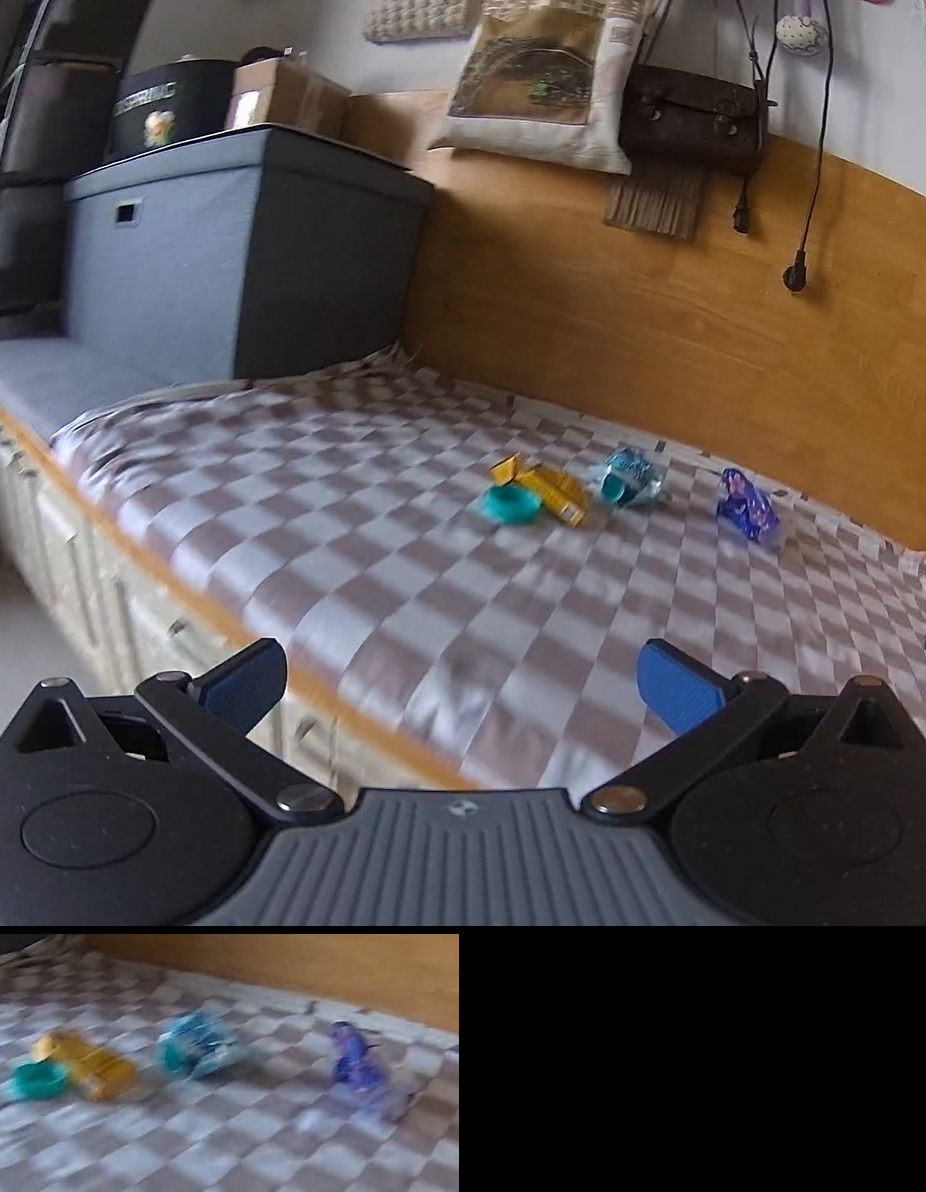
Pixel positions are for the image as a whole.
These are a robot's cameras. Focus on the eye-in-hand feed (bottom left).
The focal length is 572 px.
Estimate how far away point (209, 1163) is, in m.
0.413
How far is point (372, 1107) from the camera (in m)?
0.486
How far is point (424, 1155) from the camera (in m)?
0.454
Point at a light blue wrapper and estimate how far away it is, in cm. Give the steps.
Location: (198, 1045)
Edge pixels: (158, 1056), (234, 1033)
Size in pixels = sqrt((234 - 158)**2 + (1056 - 1033)**2) = 79 px
Physical size ~ 7.5 cm
Distance from the camera = focal length * physical size / size in pixels = 572 * 7.5 / 79 = 54.3 cm
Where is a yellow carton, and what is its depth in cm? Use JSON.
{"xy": [89, 1067], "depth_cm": 48.0}
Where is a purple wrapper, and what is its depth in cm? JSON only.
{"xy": [360, 1067], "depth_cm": 48.2}
